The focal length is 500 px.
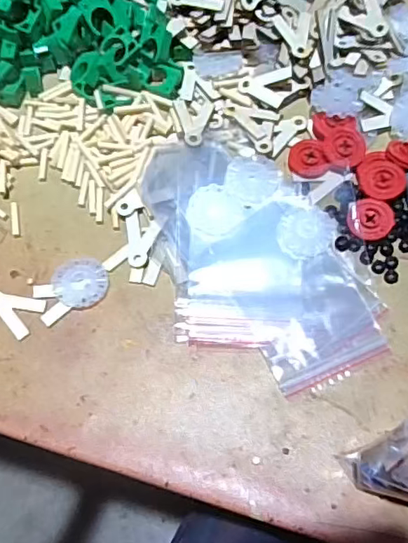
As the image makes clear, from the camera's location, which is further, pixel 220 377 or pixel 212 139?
pixel 212 139

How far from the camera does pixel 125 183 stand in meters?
0.399

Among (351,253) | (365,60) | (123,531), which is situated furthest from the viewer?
(123,531)

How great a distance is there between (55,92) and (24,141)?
2.19 inches

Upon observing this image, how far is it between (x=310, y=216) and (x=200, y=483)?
8.12 inches

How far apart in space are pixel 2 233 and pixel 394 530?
0.346 metres

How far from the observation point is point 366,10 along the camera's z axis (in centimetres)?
42.6

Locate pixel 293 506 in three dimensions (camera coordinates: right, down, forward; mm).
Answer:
(56, 147, 292)

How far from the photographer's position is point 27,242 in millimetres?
391

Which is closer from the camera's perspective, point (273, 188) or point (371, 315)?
point (371, 315)

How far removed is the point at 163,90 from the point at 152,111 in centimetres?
1.9

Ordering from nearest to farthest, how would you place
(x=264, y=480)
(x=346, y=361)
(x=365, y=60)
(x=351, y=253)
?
(x=264, y=480) < (x=346, y=361) < (x=351, y=253) < (x=365, y=60)

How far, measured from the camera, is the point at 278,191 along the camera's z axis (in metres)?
0.396

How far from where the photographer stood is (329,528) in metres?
0.283

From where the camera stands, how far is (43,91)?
1.494 ft

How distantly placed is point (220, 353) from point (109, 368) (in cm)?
7.8

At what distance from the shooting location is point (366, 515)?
285mm

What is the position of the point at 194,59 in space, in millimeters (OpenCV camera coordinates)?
(-7, -171, 449)

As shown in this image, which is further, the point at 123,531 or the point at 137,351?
the point at 123,531

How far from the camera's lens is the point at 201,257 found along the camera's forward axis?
36.9cm

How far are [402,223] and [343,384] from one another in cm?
13.1

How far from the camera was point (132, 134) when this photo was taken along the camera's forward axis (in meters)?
0.421

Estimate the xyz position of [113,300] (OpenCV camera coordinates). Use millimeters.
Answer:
(-65, 23, 367)
